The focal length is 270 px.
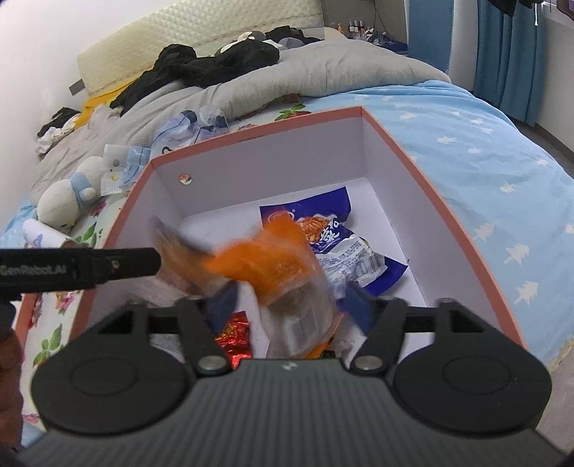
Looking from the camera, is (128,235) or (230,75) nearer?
(128,235)

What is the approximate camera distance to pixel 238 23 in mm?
1402

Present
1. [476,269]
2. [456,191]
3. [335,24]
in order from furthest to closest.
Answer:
[335,24] > [456,191] > [476,269]

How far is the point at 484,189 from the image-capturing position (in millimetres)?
317

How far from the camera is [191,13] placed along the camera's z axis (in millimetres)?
1285

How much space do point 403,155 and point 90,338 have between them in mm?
247

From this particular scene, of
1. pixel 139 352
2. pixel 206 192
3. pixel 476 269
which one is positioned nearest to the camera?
pixel 139 352

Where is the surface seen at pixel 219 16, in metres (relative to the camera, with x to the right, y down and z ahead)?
(-0.477, -1.393, 1.342)

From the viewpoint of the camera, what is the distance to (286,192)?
395mm

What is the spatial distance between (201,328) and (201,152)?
31.3 cm

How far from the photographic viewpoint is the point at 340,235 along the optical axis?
11.08 inches

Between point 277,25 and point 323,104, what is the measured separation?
1374 mm

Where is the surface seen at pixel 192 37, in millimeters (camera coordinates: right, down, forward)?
(-669, -1268, 1404)

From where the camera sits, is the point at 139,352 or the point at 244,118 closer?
the point at 139,352

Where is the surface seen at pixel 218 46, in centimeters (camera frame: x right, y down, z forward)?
(-49.1, -120.7, 147.7)

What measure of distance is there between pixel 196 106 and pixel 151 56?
1.380 meters

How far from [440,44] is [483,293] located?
5.251 feet

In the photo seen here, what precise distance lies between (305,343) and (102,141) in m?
0.733

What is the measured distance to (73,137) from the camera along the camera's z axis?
0.954 meters

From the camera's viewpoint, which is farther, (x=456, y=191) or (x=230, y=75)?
(x=230, y=75)

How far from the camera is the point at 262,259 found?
0.126m

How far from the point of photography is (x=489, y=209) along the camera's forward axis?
0.289 m

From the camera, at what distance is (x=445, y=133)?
0.437 meters
